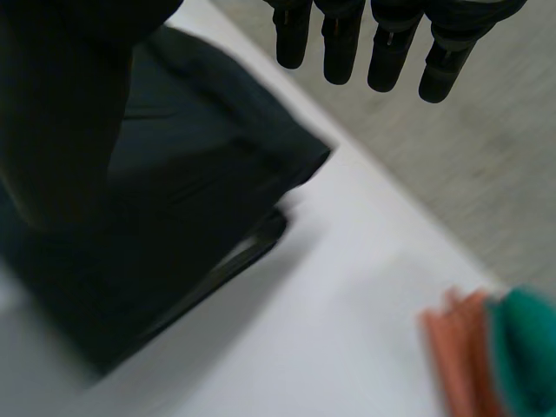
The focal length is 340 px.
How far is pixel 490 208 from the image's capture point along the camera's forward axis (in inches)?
21.98

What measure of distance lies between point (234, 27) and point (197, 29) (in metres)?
0.18

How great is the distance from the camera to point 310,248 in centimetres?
28.7

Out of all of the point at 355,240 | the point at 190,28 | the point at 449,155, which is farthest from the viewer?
the point at 449,155

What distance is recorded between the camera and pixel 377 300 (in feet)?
0.98

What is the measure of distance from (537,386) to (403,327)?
94 mm

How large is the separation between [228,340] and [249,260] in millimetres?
58

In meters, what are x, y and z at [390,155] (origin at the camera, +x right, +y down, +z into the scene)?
(0.204, -0.090, 0.604)

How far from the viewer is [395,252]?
39.4cm

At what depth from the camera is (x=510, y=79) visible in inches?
19.66

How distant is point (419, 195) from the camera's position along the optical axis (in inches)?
23.72

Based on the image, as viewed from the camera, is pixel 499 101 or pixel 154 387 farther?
pixel 499 101

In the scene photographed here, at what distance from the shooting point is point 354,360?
22.9 centimetres

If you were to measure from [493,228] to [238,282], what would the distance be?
0.52 meters

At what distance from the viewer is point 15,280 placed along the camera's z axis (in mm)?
137

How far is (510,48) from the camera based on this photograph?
1.606 ft

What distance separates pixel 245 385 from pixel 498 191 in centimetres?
54.3

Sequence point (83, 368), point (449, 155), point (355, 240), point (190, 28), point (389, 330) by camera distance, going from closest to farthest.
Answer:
point (83, 368)
point (389, 330)
point (355, 240)
point (190, 28)
point (449, 155)

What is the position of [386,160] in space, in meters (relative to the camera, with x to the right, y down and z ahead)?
(0.199, -0.081, 0.611)

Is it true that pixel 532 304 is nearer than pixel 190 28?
Yes

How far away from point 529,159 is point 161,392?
0.59 m

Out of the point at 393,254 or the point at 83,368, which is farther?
the point at 393,254

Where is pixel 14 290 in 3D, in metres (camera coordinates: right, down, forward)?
(-0.104, 0.034, 0.136)
